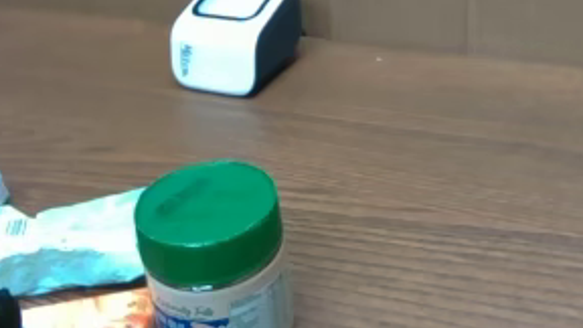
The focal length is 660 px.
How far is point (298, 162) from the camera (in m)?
0.481
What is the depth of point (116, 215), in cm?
38.3
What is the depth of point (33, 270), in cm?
36.4
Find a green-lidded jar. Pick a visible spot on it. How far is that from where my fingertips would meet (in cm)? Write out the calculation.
Where the fingertips would meet: at (351, 319), depth ≈ 9.5 cm
Green-lidded jar: at (207, 215), depth ≈ 29.2 cm
Ahead = object depth − fingertip depth = 29.2 − 9.5 = 19.7 cm
Right of the fingertips ≈ -6.4 cm
Down from the fingertips ≈ 2.6 cm
Total distance = √(ahead² + right² + down²) = √(19.7² + (-6.4)² + 2.6²) = 20.9 cm
